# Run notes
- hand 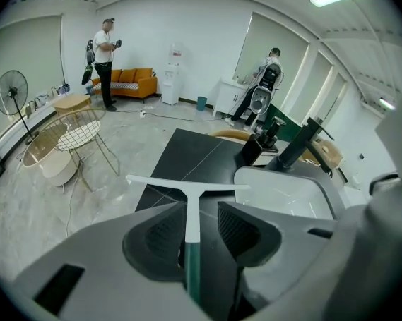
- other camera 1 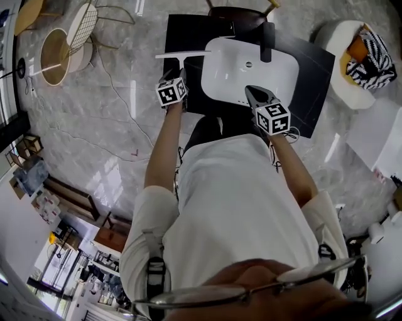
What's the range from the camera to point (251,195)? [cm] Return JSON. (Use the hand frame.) {"result_cm": 24.0}
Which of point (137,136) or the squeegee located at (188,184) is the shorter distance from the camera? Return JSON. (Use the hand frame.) {"result": "squeegee located at (188,184)"}
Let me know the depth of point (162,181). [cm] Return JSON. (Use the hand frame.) {"result_cm": 19.1}
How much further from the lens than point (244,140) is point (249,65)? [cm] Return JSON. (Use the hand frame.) {"result_cm": 107.9}
